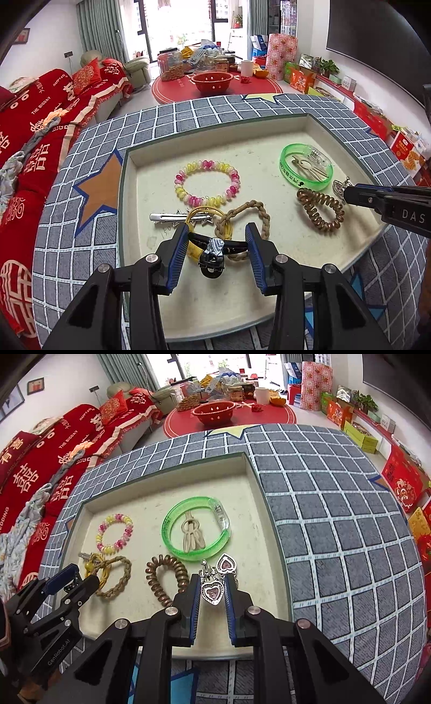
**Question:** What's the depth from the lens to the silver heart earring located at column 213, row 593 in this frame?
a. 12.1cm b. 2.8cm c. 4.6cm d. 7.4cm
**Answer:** a

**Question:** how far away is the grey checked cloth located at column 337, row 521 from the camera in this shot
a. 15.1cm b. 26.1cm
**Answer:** a

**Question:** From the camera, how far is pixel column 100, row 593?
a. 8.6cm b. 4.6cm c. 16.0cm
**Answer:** c

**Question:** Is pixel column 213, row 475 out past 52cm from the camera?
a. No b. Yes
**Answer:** a

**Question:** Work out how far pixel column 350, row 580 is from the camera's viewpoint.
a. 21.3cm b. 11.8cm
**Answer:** b

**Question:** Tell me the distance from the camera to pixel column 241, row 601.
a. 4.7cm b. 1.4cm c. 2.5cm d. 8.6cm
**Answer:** d

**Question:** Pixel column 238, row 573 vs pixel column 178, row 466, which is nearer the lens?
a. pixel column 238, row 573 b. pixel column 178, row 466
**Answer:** a

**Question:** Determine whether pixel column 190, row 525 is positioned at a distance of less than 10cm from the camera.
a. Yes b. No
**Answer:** b

